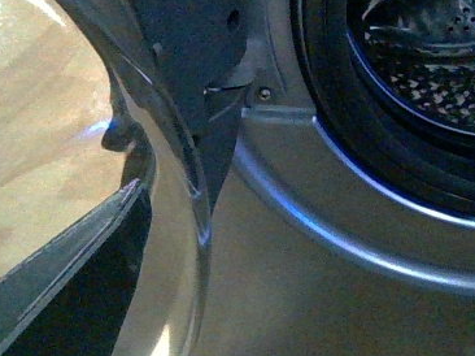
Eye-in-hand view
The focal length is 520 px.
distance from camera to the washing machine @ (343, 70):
36.9 centimetres
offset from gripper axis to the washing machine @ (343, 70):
right by 1.6 centimetres, down by 9.7 centimetres
